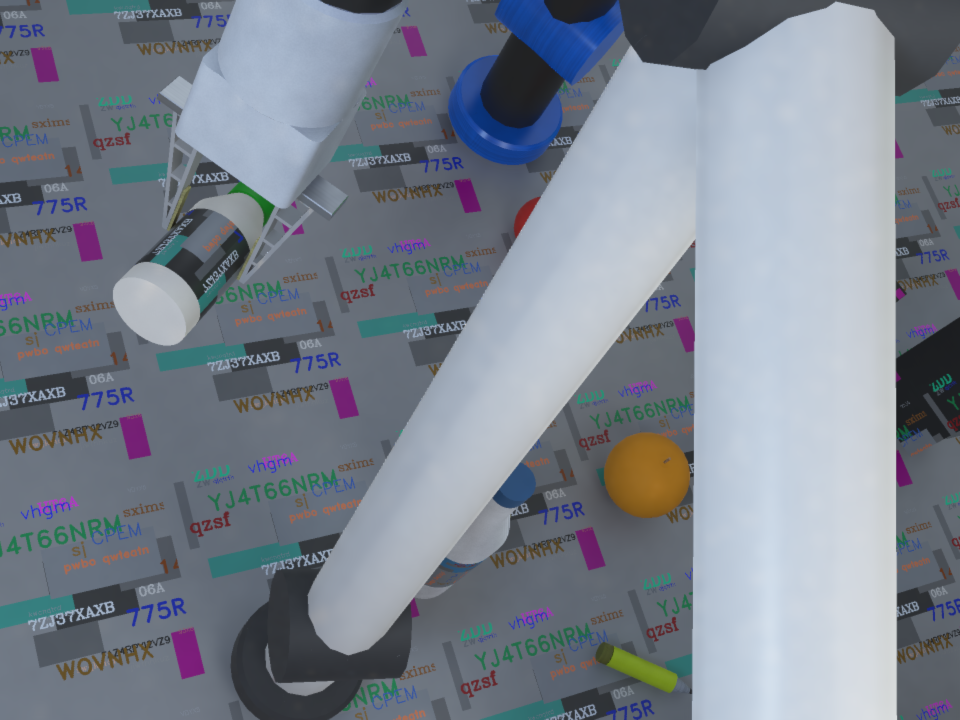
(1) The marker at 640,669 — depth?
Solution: 113 cm
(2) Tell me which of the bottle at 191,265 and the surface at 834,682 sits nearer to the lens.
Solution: the surface at 834,682
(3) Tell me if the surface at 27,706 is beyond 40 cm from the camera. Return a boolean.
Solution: true
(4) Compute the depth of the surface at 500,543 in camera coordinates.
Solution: 100 cm
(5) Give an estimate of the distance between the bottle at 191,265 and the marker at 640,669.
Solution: 60 cm
